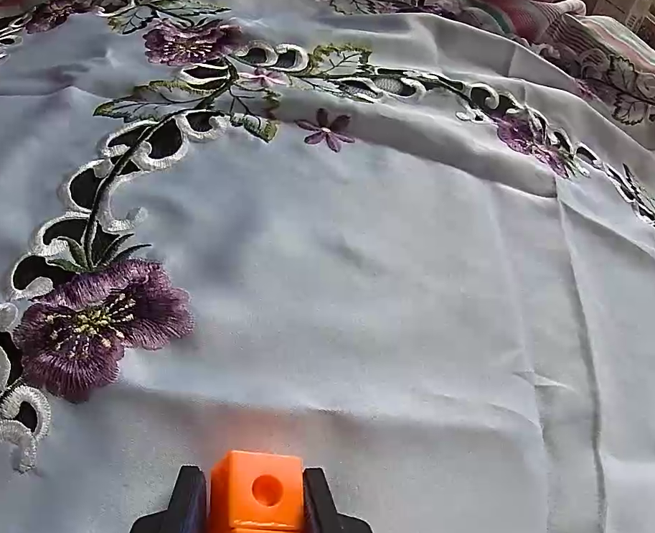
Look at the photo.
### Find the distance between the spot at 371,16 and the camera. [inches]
I'd say 12.7 in.

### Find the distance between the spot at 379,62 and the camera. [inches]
I'd say 11.1 in.

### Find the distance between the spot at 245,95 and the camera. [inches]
I'd say 8.7 in.

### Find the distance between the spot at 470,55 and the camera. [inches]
I'd say 12.6 in.

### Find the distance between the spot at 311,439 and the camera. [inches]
I'd say 4.8 in.

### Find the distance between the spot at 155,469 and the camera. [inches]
I'd say 4.1 in.

